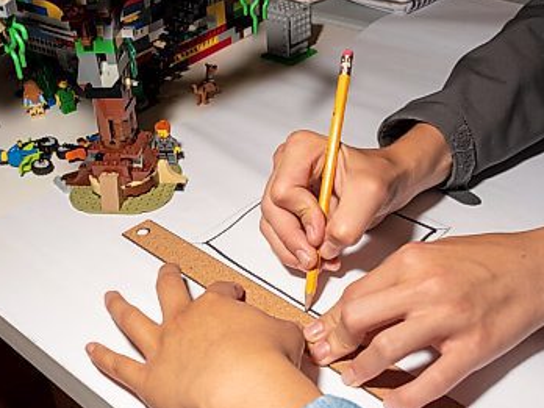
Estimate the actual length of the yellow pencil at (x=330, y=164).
Measured along its longest side, the yellow pencil at (x=330, y=164) is about 7.2 in.
